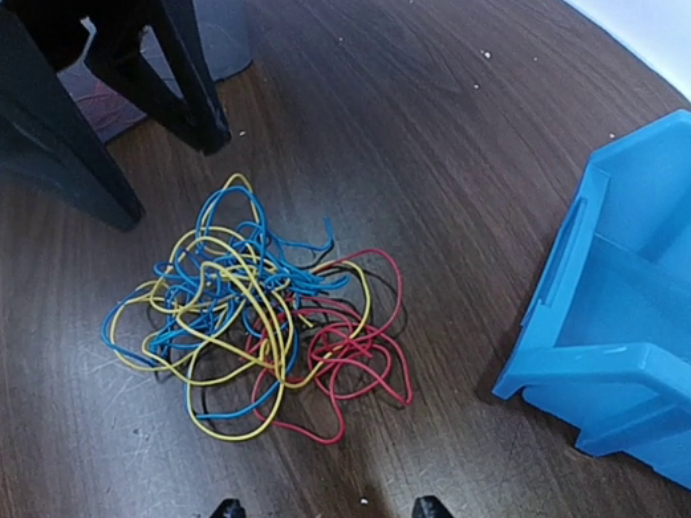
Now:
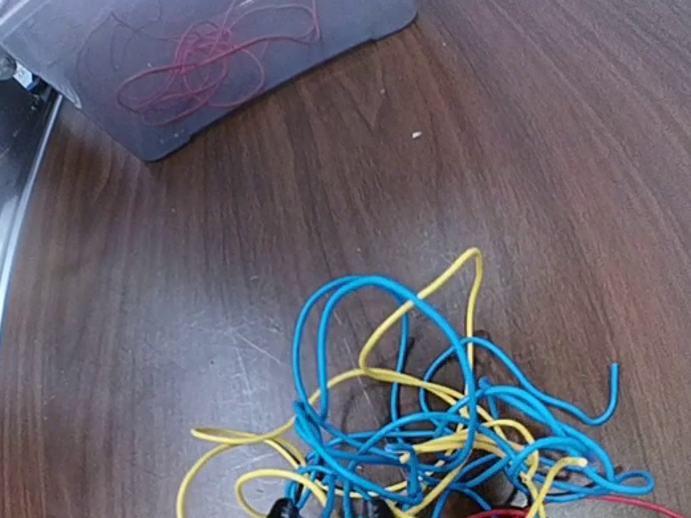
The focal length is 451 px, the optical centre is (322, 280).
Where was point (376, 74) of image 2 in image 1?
[221, 100]
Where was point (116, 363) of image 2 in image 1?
[62, 278]
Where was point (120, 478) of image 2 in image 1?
[67, 343]
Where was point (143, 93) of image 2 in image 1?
hidden
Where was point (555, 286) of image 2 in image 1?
[313, 200]
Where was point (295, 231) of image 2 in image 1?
[172, 189]
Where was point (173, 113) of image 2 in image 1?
[95, 126]
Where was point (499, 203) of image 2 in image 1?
[285, 164]
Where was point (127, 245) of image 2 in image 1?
[65, 210]
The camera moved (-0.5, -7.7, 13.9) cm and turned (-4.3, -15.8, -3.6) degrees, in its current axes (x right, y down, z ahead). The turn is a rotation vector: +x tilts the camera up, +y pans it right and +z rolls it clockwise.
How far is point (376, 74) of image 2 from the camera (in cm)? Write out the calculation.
In image 1: (221, 100)
Lens distortion: too large to triangulate
Estimated depth ~ 22.7 cm
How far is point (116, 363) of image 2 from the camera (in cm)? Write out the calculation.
In image 1: (62, 278)
Lens distortion: too large to triangulate
Estimated depth ~ 20.3 cm
